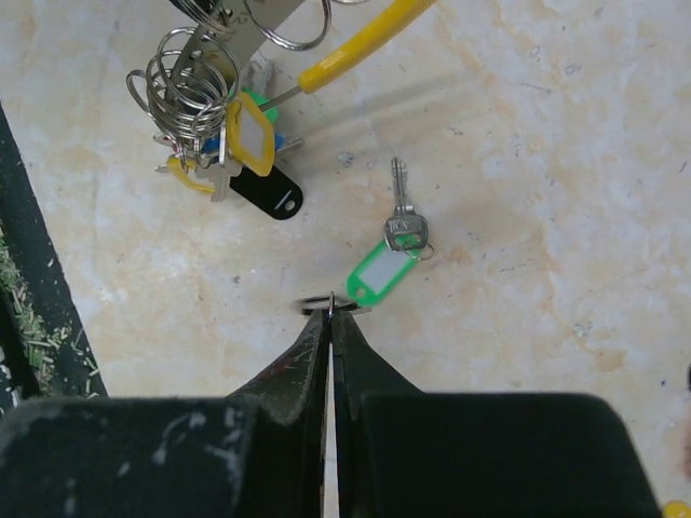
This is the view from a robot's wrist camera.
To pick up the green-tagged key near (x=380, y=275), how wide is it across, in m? 0.023 metres.
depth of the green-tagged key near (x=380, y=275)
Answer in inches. 9.3 inches.
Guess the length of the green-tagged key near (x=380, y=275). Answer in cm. 3.7 centimetres.
